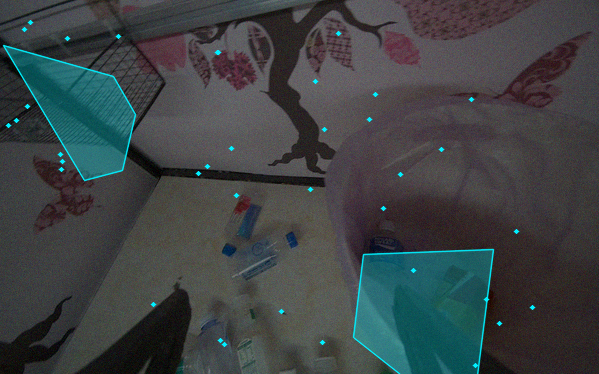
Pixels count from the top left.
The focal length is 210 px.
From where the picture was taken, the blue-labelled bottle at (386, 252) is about 40 centimetres away.
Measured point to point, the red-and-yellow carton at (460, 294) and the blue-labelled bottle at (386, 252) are 12 centimetres apart.
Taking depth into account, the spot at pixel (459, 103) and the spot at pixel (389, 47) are 14 centimetres apart.
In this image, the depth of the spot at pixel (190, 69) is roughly 42 centimetres.
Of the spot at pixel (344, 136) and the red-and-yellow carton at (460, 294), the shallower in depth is the red-and-yellow carton at (460, 294).
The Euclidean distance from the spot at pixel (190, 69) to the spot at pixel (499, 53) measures 51 centimetres.
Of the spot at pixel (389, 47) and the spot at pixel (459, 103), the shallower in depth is the spot at pixel (459, 103).
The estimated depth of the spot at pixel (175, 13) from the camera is 30 centimetres.
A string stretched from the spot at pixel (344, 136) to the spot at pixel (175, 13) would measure 37 centimetres.
